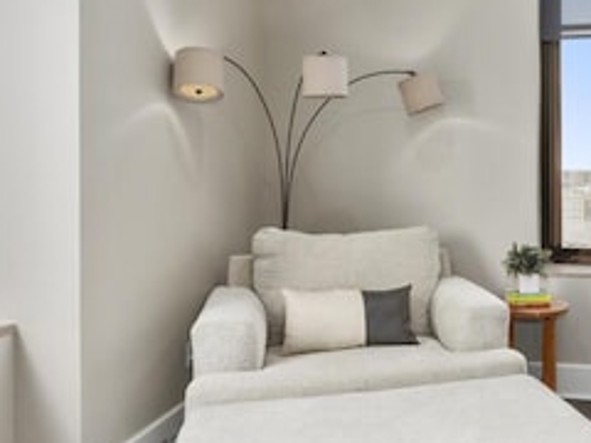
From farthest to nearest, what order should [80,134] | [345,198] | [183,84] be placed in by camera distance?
1. [345,198]
2. [183,84]
3. [80,134]

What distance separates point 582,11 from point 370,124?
135cm

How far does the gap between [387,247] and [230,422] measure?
4.10 feet

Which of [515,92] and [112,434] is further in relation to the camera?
[515,92]

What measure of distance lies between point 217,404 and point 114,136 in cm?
104

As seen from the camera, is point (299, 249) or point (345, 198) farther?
point (345, 198)

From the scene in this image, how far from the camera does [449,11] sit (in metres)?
3.37

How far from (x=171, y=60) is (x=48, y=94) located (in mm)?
633

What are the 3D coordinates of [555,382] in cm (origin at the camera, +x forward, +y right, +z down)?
(299, 127, 79)

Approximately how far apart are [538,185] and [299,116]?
4.59ft

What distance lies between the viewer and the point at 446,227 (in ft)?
11.3

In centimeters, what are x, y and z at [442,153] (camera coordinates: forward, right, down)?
(343, 81, -37)

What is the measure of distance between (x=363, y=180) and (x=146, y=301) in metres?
1.34

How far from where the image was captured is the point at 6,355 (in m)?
2.54

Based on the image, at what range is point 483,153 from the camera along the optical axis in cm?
333

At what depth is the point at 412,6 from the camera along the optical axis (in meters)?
3.45

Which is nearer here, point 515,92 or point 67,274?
point 67,274

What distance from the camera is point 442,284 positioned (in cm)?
298

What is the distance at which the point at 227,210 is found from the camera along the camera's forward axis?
3.48 m

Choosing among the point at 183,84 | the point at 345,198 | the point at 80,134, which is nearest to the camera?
the point at 80,134

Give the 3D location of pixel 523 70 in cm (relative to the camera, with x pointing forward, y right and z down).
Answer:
(322, 121, -81)

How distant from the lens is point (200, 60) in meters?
2.82

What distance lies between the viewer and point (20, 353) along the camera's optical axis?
256 centimetres
